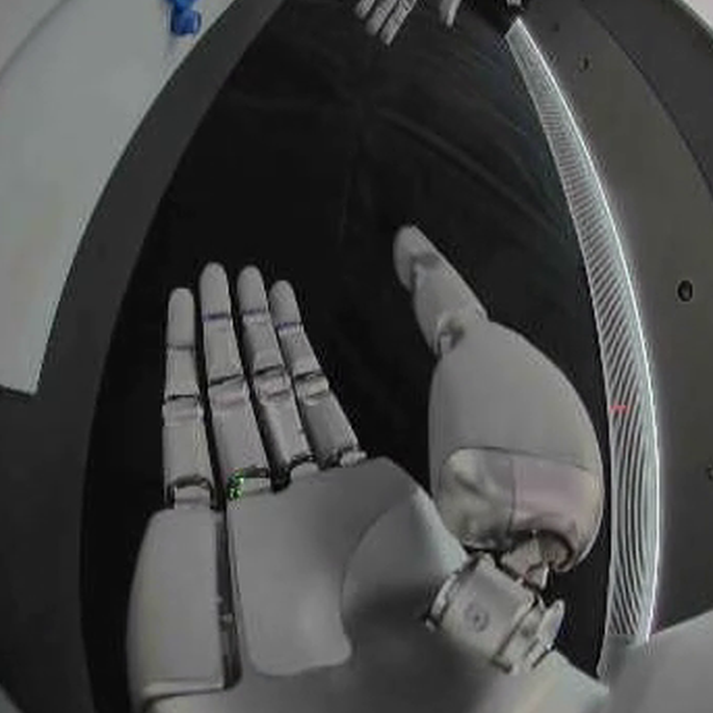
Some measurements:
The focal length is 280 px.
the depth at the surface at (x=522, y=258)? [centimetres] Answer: approx. 94.8 cm
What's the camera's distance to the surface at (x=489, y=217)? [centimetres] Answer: approx. 92.3 cm
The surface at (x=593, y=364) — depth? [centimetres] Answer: approx. 98.2 cm
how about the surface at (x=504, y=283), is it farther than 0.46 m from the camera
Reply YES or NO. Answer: YES
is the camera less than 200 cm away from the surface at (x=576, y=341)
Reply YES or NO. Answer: YES
